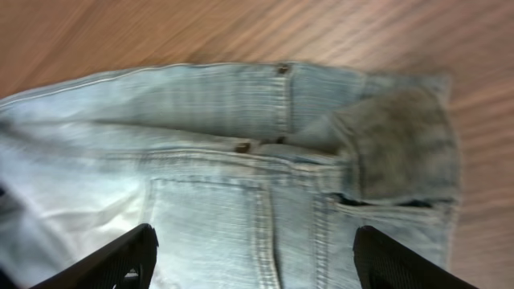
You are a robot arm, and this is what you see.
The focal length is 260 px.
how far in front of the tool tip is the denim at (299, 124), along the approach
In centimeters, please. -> 11.5
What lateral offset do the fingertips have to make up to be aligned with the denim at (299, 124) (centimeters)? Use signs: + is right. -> 3.3
